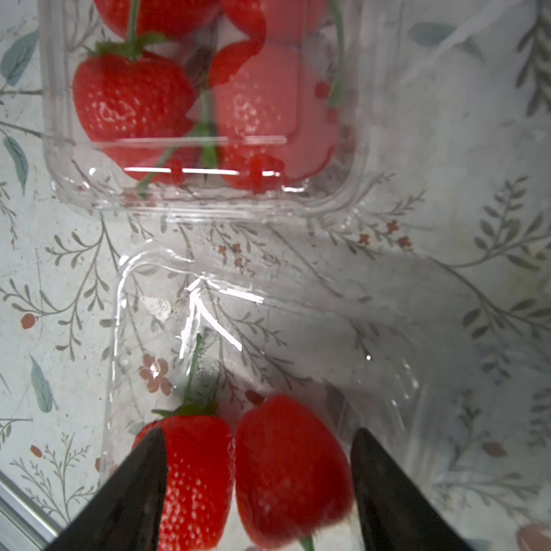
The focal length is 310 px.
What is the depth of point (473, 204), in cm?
10.0
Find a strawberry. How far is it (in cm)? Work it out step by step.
Position in the image: (292, 465)
Edge pixels: (236, 484), (342, 450)
Size in the image = sqrt((342 - 236)^2 + (484 - 450)^2) = 111 px
Actual size: about 3.7 cm
Depth = focal length * actual size / size in the image = 310 * 3.7 / 111 = 10.3 cm
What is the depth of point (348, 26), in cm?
10.4
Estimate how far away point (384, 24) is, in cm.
10.1
